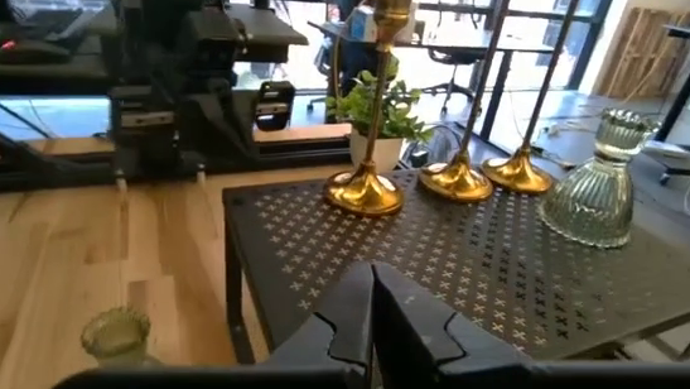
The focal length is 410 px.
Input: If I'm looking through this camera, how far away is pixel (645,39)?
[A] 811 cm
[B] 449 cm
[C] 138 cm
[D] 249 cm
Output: [B] 449 cm
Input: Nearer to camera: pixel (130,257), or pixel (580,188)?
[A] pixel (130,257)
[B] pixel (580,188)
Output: [B] pixel (580,188)
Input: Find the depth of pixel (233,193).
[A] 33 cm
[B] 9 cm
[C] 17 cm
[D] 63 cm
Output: [A] 33 cm
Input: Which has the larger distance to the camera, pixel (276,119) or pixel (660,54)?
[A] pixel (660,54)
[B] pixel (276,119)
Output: [A] pixel (660,54)
